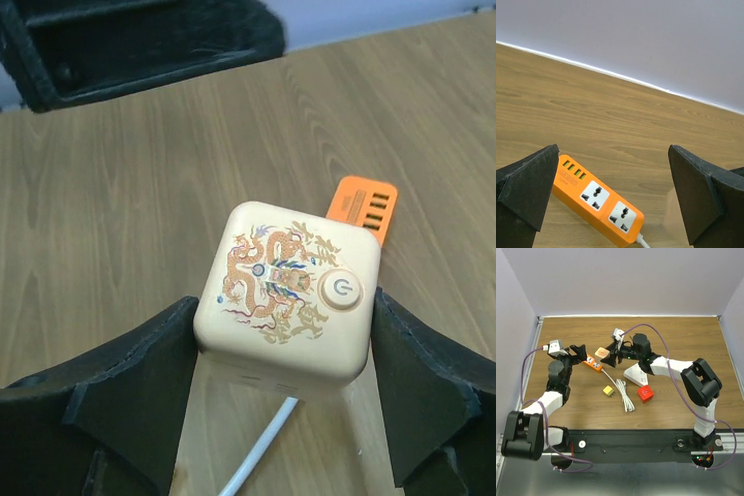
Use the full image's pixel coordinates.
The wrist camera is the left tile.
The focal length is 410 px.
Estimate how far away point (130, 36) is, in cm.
13.8
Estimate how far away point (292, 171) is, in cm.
39.1
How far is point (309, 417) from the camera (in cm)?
27.2
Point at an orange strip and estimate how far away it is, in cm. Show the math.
Location: (366, 204)
Edges: (334, 196), (392, 217)
Size in pixels = √((392 - 334)² + (217 - 196)²) = 62 px
Physical size ≈ 5.0 cm
Depth = focal length · physical size / size in pixels = 410 · 5.0 / 62 = 33.1 cm
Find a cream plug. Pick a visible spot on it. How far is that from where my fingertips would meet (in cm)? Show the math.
Where the fingertips would meet: pixel (285, 304), depth ≈ 14.9 cm
Cream plug: pixel (277, 269), depth ≈ 13.6 cm
Forward = object depth - fingertip depth = 13.6 - 14.9 = -1.3 cm
Right of the fingertips ≈ -0.2 cm
Down from the fingertips ≈ -1.3 cm
Total distance = √(forward² + right² + down²) = √((-1.3)² + (-0.2)² + (-1.3)²) = 1.8 cm
